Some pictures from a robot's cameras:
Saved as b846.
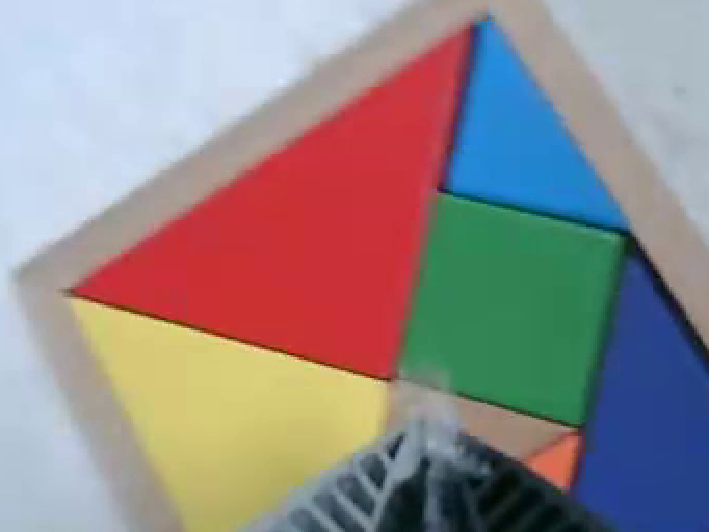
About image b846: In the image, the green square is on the right.
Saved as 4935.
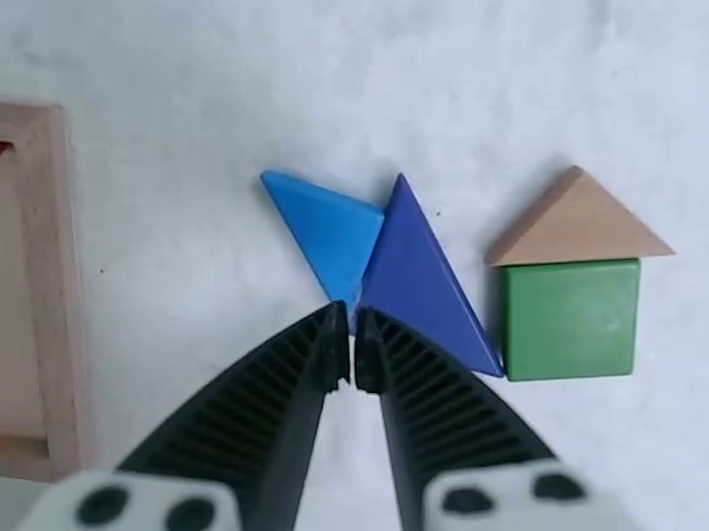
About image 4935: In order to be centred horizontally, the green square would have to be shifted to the left.
